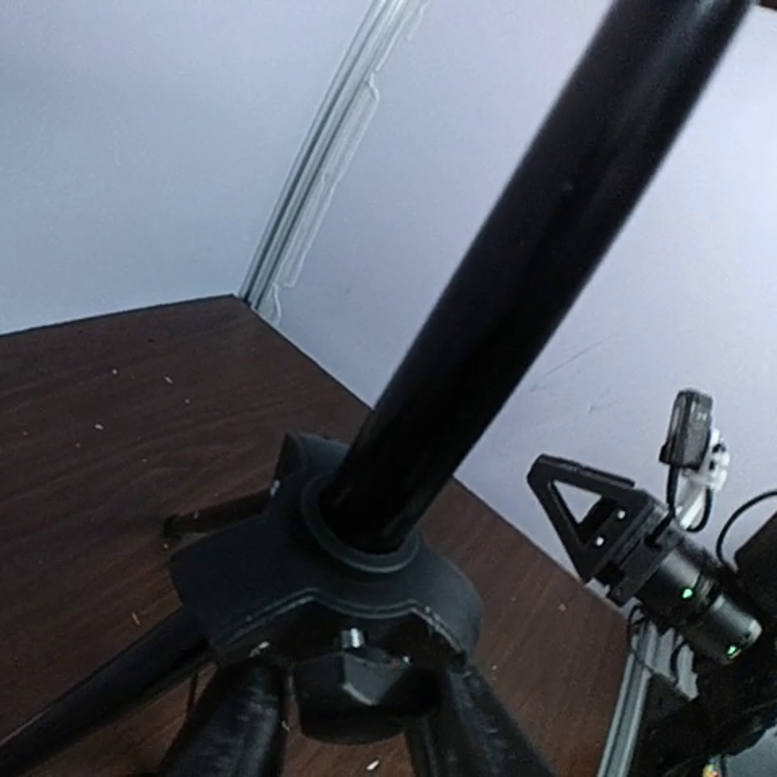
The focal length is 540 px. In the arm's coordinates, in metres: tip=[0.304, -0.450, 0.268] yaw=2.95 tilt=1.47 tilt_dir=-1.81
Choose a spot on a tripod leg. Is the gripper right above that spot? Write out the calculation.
Tripod leg: pixel (169, 654)
Going straight down, the gripper lands at: (363, 682)
Gap right in the picture ≈ -0.035 m
Gap up in the picture ≈ 0.004 m
Picture right, in the arm's axes = (cos(yaw), sin(yaw)) = (cos(2.95), sin(2.95)) = (-0.982, 0.190)
Picture up, in the arm's axes = (-sin(yaw), cos(yaw)) = (-0.190, -0.982)
Move = gap right × picture right + gap up × picture up = -0.035 × (-0.982, 0.190) + 0.004 × (-0.190, -0.982) = (0.034, -0.011) m
Target = tip + move = (0.304, -0.450) + (0.034, -0.011) = (0.338, -0.461) m
Length of the move = √(0.034² + (-0.011)²) = 0.036 m
Lined up (within 0.02 m)? 0.036 ≥ 0.02, so no
